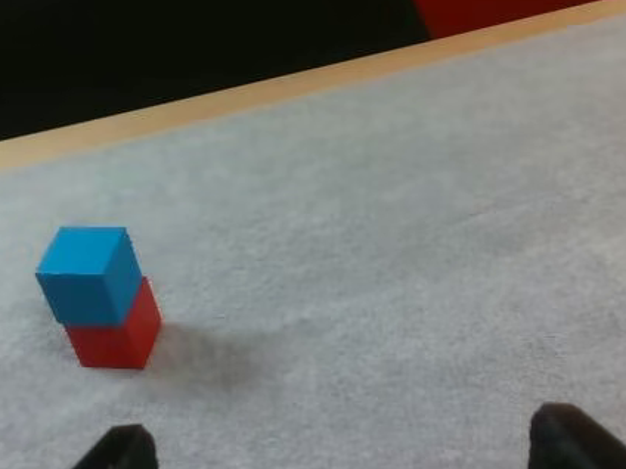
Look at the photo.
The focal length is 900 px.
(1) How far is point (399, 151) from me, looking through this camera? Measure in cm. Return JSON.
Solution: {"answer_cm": 65.4}
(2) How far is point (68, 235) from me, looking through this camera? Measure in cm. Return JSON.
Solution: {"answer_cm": 49.8}
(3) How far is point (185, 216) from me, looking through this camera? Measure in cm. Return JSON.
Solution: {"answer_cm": 62.5}
